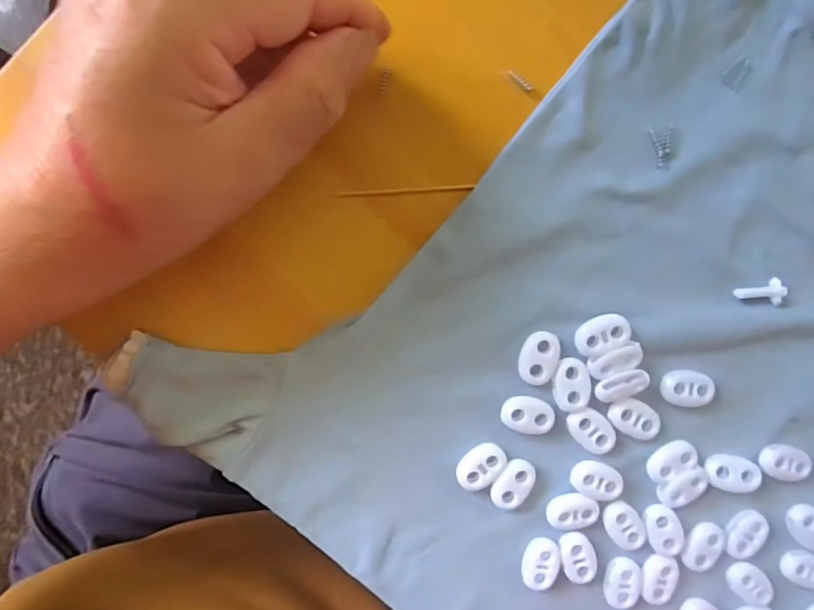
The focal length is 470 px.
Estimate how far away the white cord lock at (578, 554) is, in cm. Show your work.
Edge pixels: (578, 532), (578, 584)
Physical size ≈ 2.2 cm
Apparent size = 584 - 532 = 52 px
Depth = focal length · physical size / apparent size = 470 · 2.2 / 52 = 19.9 cm
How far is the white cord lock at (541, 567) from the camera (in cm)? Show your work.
Edge pixels: (540, 537), (540, 591)
Physical size ≈ 2.3 cm
Apparent size = 591 - 537 = 54 px
Depth = focal length · physical size / apparent size = 470 · 2.3 / 54 = 20.0 cm
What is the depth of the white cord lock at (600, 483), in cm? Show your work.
Edge pixels: (570, 480), (623, 481)
Physical size ≈ 2.2 cm
Apparent size = √((623 - 570)² + (481 - 480)²) = 53 px
Depth = focal length · physical size / apparent size = 470 · 2.2 / 53 = 19.5 cm
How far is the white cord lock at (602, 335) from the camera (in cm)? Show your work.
Edge pixels: (575, 346), (629, 322)
Physical size ≈ 2.4 cm
Apparent size = √((629 - 575)² + (346 - 322)²) = 59 px
Depth = focal length · physical size / apparent size = 470 · 2.4 / 59 = 19.1 cm
